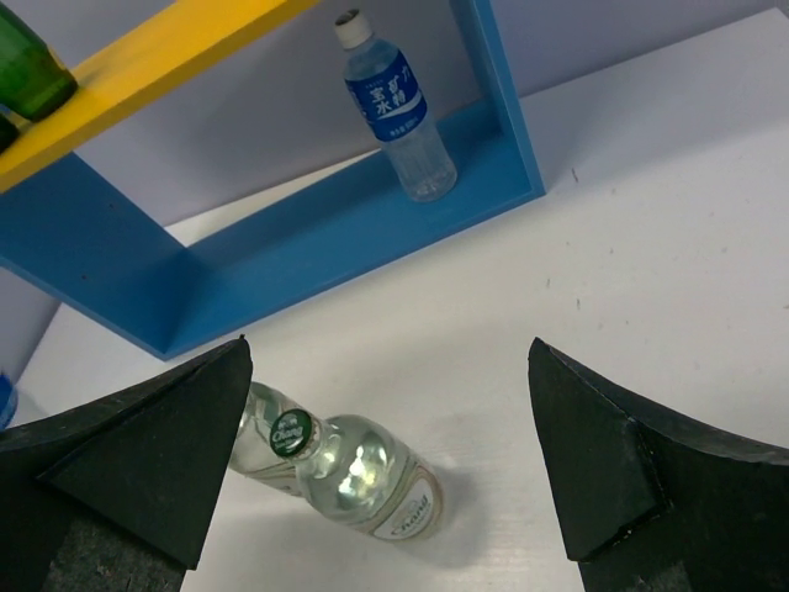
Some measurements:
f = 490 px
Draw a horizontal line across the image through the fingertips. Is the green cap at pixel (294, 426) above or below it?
The green cap at pixel (294, 426) appears below the fingertips in the image.
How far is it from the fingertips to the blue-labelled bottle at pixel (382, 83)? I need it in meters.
The fingertips are 0.365 m from the blue-labelled bottle at pixel (382, 83).
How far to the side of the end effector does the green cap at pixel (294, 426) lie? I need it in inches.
Maybe 2.1 in to the left.
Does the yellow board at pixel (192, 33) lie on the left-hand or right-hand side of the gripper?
I'm going with left.
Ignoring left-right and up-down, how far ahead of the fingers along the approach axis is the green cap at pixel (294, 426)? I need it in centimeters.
Around 3.0 cm forward.
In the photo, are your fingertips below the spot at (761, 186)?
Yes.
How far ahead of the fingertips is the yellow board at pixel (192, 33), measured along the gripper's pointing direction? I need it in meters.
Approx. 0.337 m.
